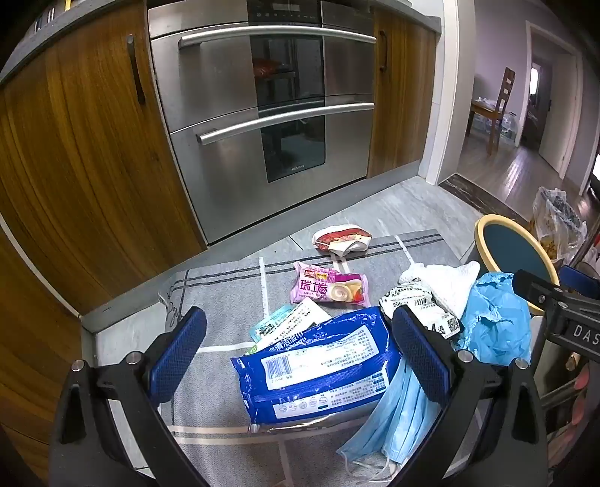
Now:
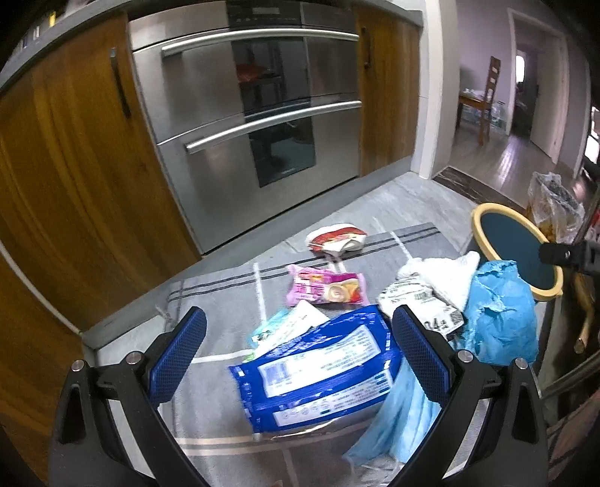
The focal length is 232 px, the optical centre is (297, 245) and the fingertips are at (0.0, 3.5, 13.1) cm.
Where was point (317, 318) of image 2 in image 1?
[319, 315]
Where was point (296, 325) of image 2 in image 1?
[299, 321]
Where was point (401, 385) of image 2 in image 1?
[397, 386]
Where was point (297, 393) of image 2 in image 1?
[296, 387]
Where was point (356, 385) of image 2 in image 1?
[354, 383]
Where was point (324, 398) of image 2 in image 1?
[322, 393]
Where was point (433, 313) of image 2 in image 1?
[432, 319]
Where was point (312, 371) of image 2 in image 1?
[313, 367]
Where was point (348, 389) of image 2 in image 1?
[346, 386]
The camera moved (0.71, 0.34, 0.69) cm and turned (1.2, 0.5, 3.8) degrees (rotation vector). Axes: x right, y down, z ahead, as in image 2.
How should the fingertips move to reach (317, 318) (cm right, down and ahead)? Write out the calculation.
Same point in image 1: (319, 315)
Lens distortion: small
Corrected for the turn = (319, 315) rotated by (-1.2, -0.5, -3.8) degrees = (322, 319)
Parallax in x = 322 - 317 = 5 px, too small to triangulate
Depth by eye ≈ 26.2 cm
Right of the camera ≈ 2.3 cm
Down from the camera ≈ 8.5 cm
From the fingertips = (right, down, depth) - fingertips = (2.3, 8.5, 26.2) - (0.0, 3.5, 13.1) = (2.3, 5.0, 13.1) cm
If I closed now, would that point be between the fingertips? no
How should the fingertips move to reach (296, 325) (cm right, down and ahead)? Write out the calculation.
Same point in image 1: (299, 321)
Lens distortion: small
Corrected for the turn = (299, 321) rotated by (-1.2, -0.5, -3.8) degrees = (302, 326)
Parallax in x = 302 - 296 = 6 px, too small to triangulate
Depth by eye ≈ 26.0 cm
Right of the camera ≈ -0.1 cm
Down from the camera ≈ 9.3 cm
From the fingertips = (right, down, depth) - fingertips = (-0.1, 9.3, 26.0) - (0.0, 3.5, 13.1) = (-0.1, 5.8, 12.9) cm
If I closed now, would that point be between the fingertips? no
